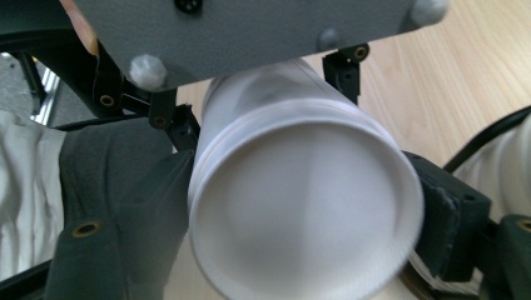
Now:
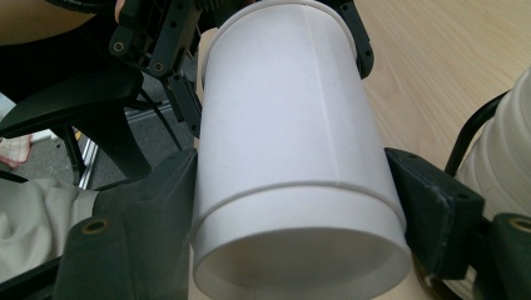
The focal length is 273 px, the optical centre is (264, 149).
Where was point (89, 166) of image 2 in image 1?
[51, 94]
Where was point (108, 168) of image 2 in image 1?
[73, 98]
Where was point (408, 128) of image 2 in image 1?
[403, 109]
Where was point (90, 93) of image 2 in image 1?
[54, 17]
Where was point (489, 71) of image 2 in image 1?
[491, 60]
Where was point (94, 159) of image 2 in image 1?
[56, 86]
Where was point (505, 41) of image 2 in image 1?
[514, 28]
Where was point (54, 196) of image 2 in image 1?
[16, 135]
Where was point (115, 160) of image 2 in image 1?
[85, 97]
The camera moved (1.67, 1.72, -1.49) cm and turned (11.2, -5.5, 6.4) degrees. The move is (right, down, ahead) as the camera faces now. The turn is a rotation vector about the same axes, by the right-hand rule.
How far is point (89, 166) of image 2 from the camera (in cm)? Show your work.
Match in image 1: (51, 94)
Lens distortion: small
Corrected for the turn = (51, 94) rotated by (-11.2, 5.5, -6.4) degrees = (91, 171)
Disparity in y = 171 - 166 = 5 px, too small to triangulate
Depth ~ 127.4 cm
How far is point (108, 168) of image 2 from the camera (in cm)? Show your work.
Match in image 1: (73, 98)
Lens distortion: small
Corrected for the turn = (73, 98) rotated by (-11.2, 5.5, -6.4) degrees = (110, 172)
Disparity in y = 172 - 168 = 4 px, too small to triangulate
Depth ~ 126.3 cm
